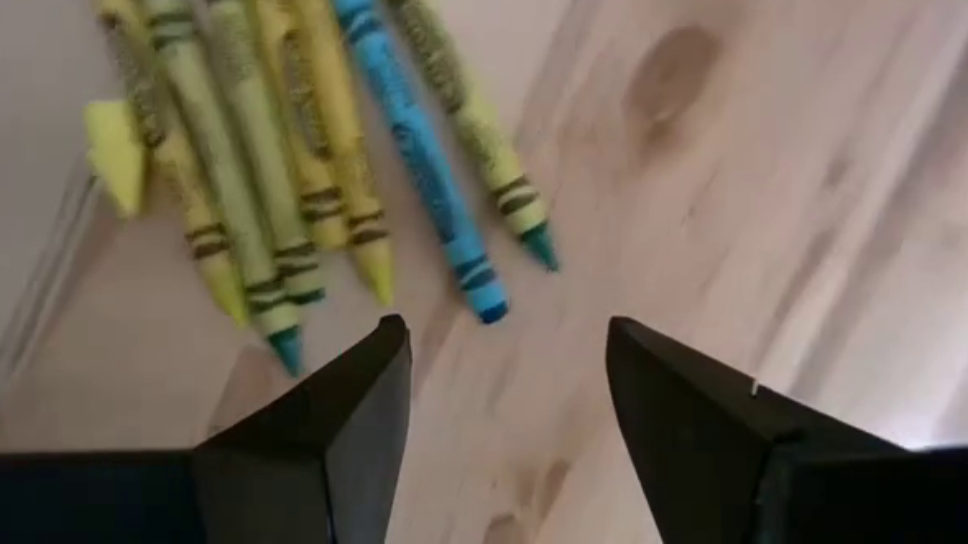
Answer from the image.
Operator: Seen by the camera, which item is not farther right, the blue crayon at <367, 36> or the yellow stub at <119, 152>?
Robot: The yellow stub
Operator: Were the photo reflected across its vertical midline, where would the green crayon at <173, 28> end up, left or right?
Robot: Right
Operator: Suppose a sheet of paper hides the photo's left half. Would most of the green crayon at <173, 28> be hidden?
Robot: Yes
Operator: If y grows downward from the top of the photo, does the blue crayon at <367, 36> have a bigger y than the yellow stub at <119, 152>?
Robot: No
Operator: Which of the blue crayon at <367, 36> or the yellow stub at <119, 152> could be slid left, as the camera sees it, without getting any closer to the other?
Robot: The yellow stub
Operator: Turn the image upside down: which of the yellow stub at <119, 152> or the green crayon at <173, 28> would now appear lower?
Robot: The green crayon
